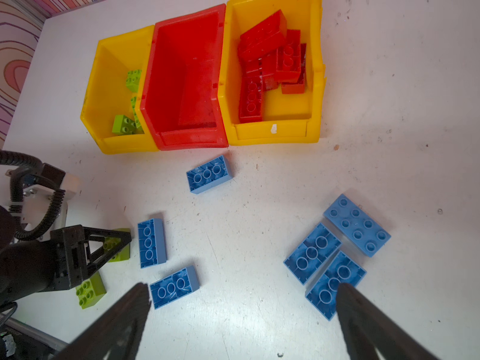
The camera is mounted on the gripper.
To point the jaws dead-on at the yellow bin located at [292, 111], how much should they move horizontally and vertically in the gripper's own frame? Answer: Right: 80 millimetres, up: 37 millimetres
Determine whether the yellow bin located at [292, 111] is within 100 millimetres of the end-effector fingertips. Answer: Nope
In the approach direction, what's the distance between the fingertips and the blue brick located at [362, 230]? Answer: About 113 millimetres
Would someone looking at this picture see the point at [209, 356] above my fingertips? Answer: Nope
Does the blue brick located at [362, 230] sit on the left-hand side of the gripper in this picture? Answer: Nope
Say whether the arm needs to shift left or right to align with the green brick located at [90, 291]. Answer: Left
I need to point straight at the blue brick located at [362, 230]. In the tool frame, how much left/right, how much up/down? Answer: Right: 138 millimetres, down: 62 millimetres
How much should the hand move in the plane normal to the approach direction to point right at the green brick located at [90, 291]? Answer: Left: 234 millimetres, down: 206 millimetres
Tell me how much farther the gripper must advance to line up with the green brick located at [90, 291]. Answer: About 151 millimetres
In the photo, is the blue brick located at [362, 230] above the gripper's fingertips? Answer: Yep
